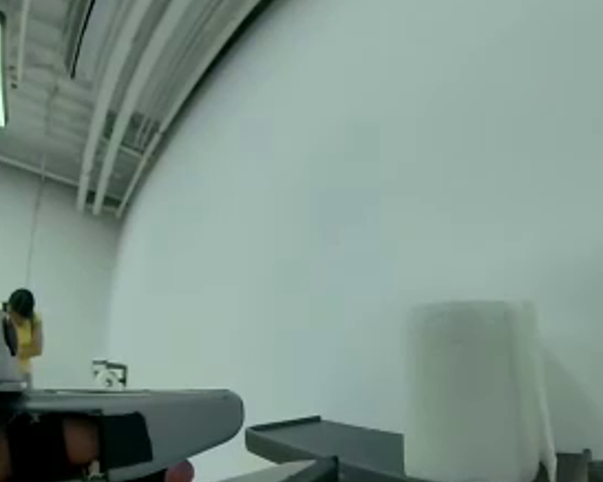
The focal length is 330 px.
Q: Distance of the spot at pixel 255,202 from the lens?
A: about 68.8 cm
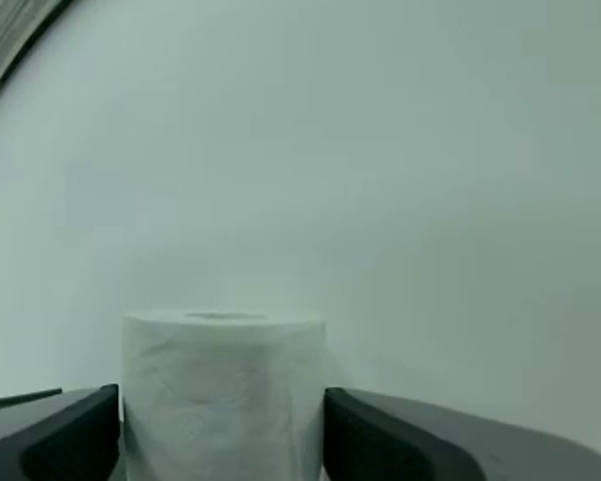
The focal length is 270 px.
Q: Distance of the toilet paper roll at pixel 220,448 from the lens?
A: about 6.2 cm
